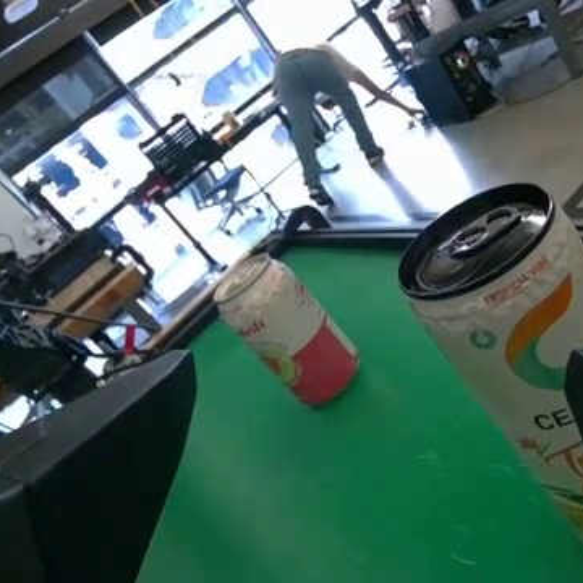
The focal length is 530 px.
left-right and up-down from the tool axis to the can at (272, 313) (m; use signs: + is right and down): (-0.065, 0.097)
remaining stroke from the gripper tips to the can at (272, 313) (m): 0.268
